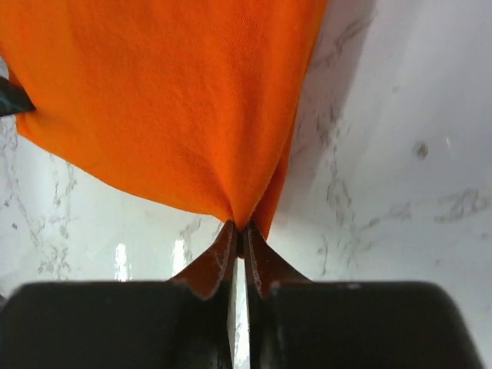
What forward advance puts the fingertips level with the orange cloth seen at column 167, row 98?

The along-axis distance from the fingertips to the orange cloth seen at column 167, row 98 works out to 5.4 cm.

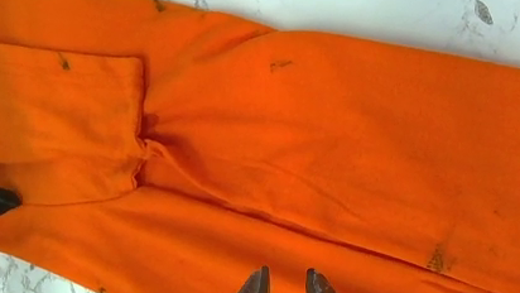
What forward advance puts the fingertips level with the orange cloth seen at column 499, row 214?

The along-axis distance from the fingertips to the orange cloth seen at column 499, row 214 works out to 7.8 cm.

